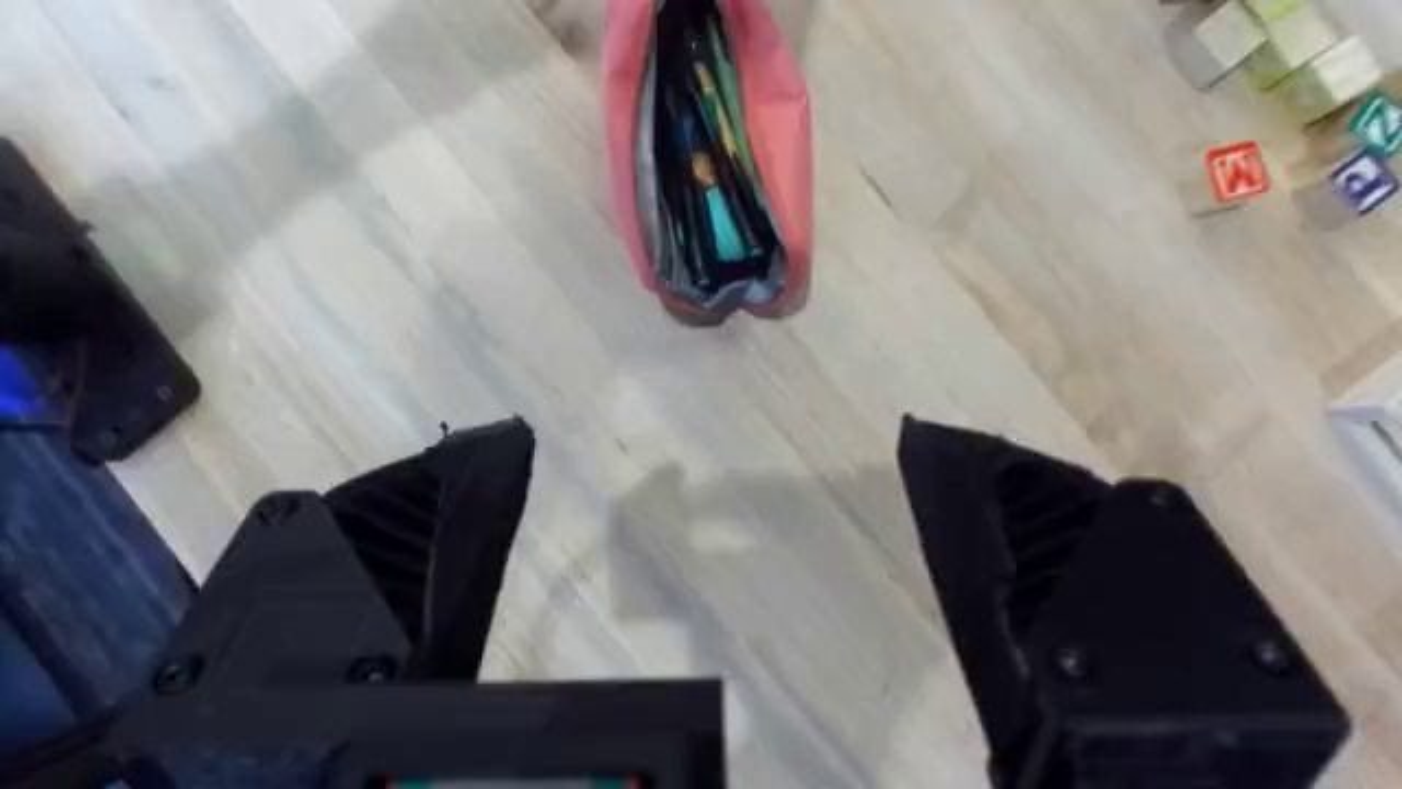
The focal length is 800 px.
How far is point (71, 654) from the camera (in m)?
1.417
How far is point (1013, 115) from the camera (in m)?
0.470
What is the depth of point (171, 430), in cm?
46.7
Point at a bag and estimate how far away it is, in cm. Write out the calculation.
Position in the image: (708, 128)
Endpoints: (611, 163), (810, 157)
Apparent size = √((810 − 611)² + (163 − 157)²) = 199 px
Real size ≈ 9.7 cm
Depth = focal length × real size / apparent size = 800 × 9.7 / 199 = 39.0 cm
